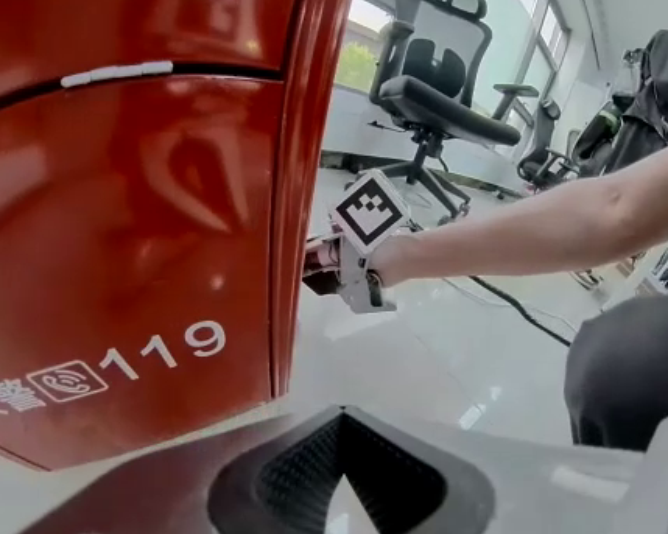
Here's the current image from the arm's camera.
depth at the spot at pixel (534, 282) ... 0.73 meters
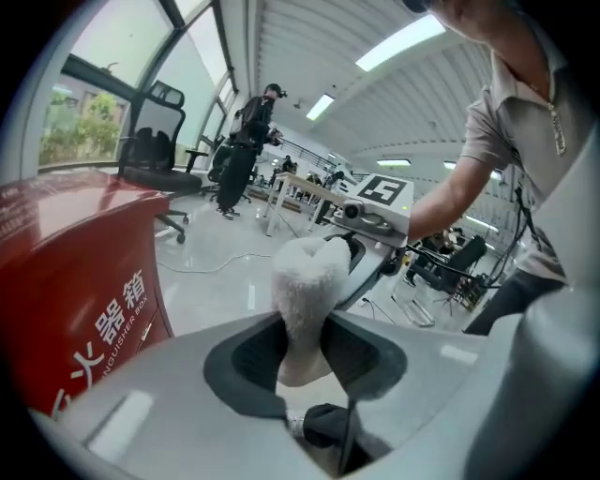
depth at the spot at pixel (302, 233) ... 2.38 meters
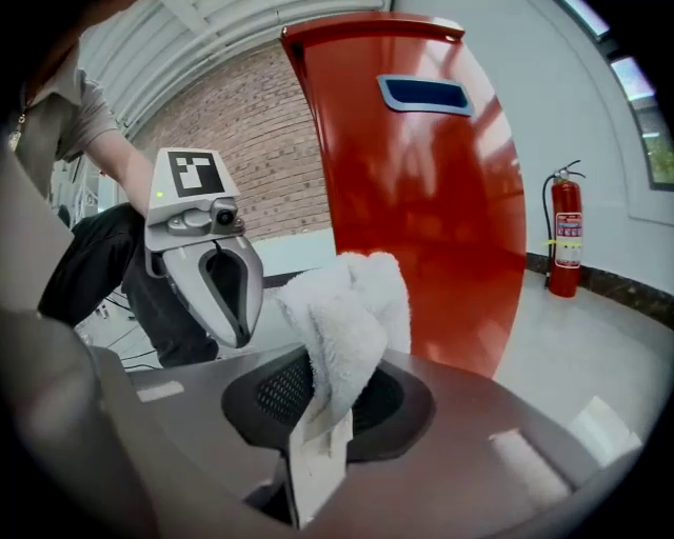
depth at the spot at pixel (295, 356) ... 0.08 meters
